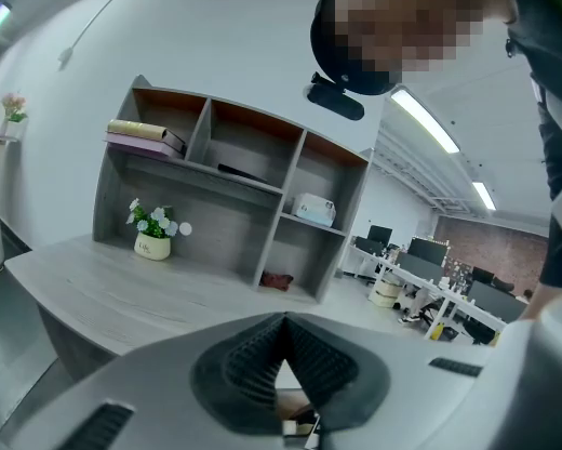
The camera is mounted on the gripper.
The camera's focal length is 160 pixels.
[request] Which of the spot at x=175, y=115 or the spot at x=376, y=194 is the shorter distance from the camera? Use a full sentence.
[reply] In this photo, of the spot at x=175, y=115 and the spot at x=376, y=194, the one closer to the camera is the spot at x=175, y=115.
[request] Is the spot at x=401, y=262 nearer to the camera than the white box near x=313, y=209, or the other way round? Use a full sentence.
[reply] Looking at the white box near x=313, y=209 and the spot at x=401, y=262, what sits nearer the lens is the white box near x=313, y=209.
